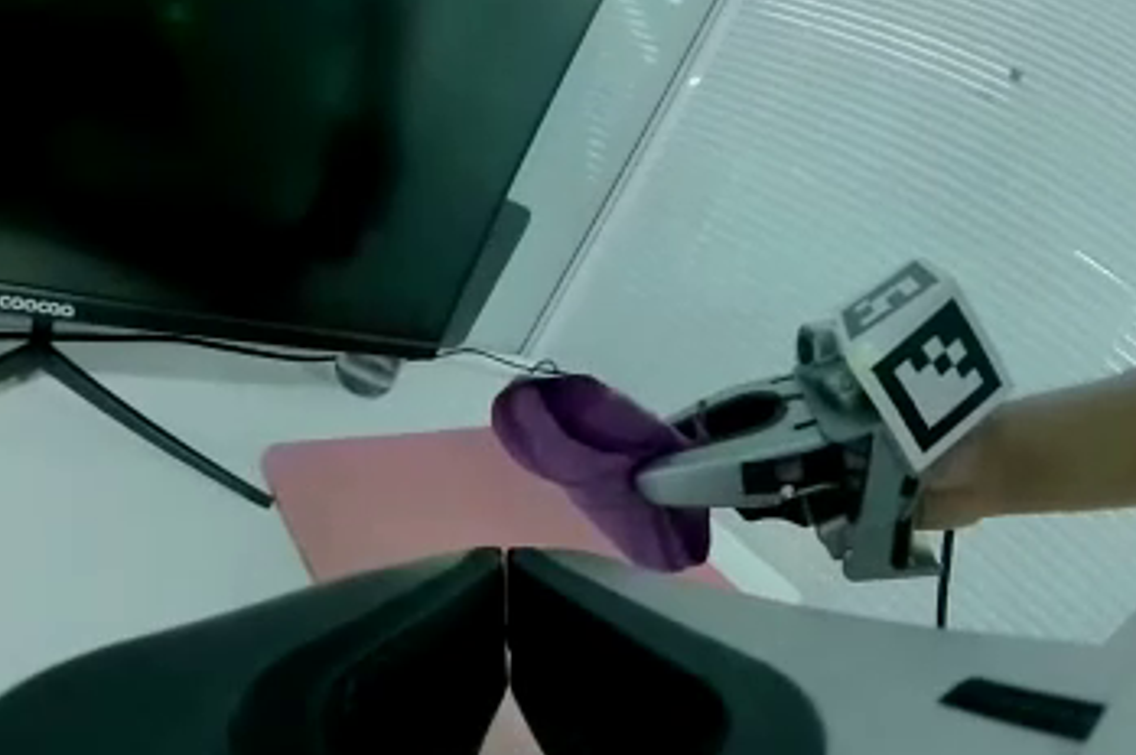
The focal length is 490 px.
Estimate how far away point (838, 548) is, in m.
0.23
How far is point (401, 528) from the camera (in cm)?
37.8
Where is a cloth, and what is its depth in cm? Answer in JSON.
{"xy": [581, 437], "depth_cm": 26.2}
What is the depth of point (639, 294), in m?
0.85
